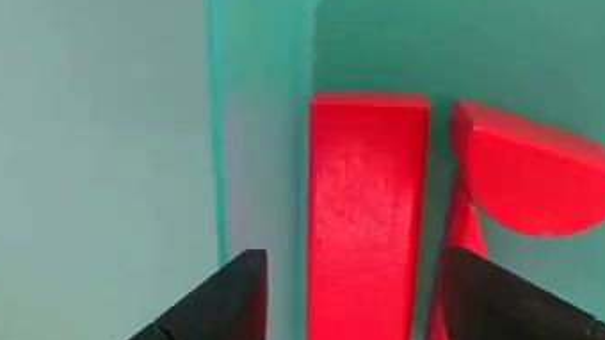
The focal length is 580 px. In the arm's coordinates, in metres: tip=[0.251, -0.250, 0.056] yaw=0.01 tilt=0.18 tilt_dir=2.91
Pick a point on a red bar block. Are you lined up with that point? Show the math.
Red bar block: pixel (461, 232)
Spot straight below the gripper: (379, 223)
Error right in the picture ~ 0.019 m
Error up in the picture ~ -0.002 m
Picture right, in the arm's axes = (cos(yaw), sin(yaw)) = (cos(0.01), sin(0.01)) = (1.000, 0.010)
Picture up, in the arm's axes = (-sin(yaw), cos(yaw)) = (-0.010, 1.000)
Move = error right * picture right + error up * picture up = 0.019 * (1.000, 0.010) + (-0.002) * (-0.010, 1.000) = (0.019, -0.002) m
Goal = tip + move = (0.251, -0.250) + (0.019, -0.002) = (0.270, -0.252) m
Length of the move = sqrt(0.019**2 + (-0.002)**2) = 0.019 m
Lined up (within 0.02 m)? 0.019 < 0.02, so yes
